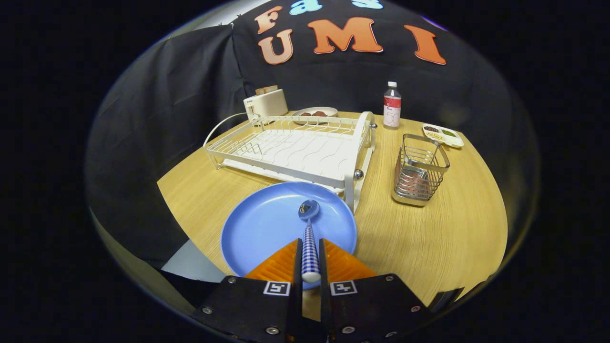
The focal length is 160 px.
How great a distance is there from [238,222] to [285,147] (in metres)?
0.260

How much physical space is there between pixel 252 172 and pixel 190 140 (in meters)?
0.830

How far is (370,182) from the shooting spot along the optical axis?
0.906 ft

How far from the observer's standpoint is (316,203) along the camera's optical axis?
8.81 inches

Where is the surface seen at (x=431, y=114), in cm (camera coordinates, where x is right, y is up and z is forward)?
(53.0, 31.7, 46.5)

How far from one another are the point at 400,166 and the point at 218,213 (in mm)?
343

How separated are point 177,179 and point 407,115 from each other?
969 millimetres

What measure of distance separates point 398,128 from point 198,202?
0.640m

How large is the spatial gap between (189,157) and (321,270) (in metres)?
0.712

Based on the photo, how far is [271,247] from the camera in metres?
0.194

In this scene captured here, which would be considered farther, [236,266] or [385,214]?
[385,214]

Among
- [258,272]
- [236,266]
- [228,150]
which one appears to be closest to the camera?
[258,272]

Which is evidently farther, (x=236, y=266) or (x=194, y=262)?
(x=194, y=262)

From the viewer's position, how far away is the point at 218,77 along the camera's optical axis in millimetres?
687

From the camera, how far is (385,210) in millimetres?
221

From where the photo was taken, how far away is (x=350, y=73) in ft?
1.771

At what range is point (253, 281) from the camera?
2.58 inches

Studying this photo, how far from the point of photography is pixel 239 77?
78.9cm

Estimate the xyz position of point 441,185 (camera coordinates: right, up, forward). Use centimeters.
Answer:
(25.8, -1.7, 22.6)

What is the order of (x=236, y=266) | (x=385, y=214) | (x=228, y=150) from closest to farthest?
(x=236, y=266) → (x=385, y=214) → (x=228, y=150)

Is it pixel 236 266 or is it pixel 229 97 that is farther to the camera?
pixel 229 97

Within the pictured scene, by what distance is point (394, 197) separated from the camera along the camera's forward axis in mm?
224

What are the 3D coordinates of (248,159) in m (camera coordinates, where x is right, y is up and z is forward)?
(-0.108, 0.037, 0.260)
